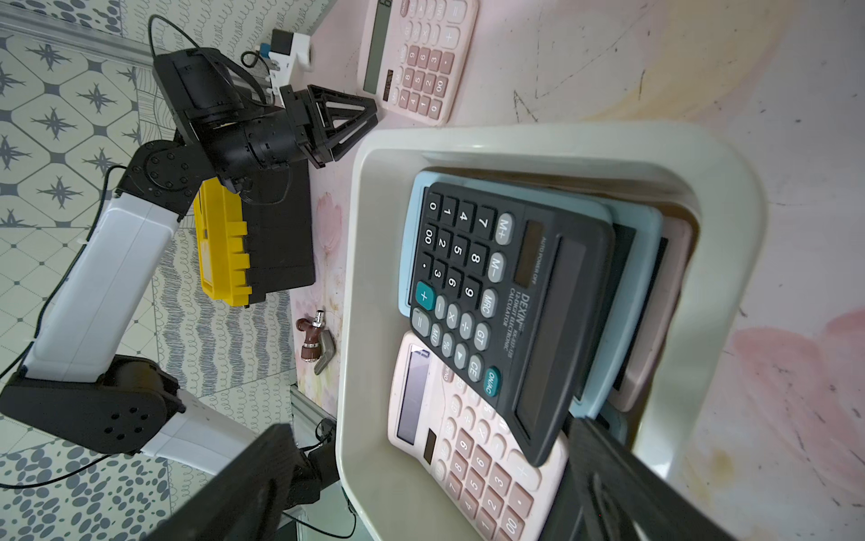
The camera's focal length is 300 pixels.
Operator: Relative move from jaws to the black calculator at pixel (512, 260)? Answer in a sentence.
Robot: It needs 46 mm right, 13 mm up and 93 mm forward.
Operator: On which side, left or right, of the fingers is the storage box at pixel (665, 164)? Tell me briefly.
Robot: Easy: right.
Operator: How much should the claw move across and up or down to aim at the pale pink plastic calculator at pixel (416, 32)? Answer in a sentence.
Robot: You'd go 18 mm left and 154 mm up.
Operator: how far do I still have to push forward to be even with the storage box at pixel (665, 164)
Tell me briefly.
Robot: 35 mm more.
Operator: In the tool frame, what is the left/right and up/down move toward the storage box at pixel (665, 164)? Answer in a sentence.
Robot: The sideways and vertical offset from the gripper's axis to the storage box at pixel (665, 164) is 72 mm right and 72 mm up.
